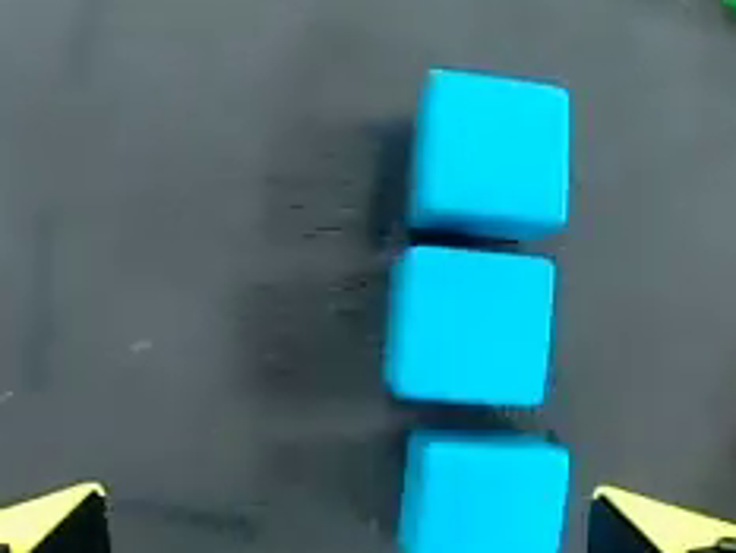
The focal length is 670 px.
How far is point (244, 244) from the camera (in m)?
0.160
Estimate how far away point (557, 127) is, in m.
0.134
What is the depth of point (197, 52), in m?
0.165
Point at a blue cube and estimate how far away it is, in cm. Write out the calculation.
Pixel: (475, 311)
Opposite edges: (389, 320), (549, 334)
Apparent span = sqrt((549 - 389)**2 + (334 - 320)**2) = 161 px
Real span ~ 3.3 cm
Depth = focal length * real span / apparent span = 670 * 3.3 / 161 = 13.7 cm
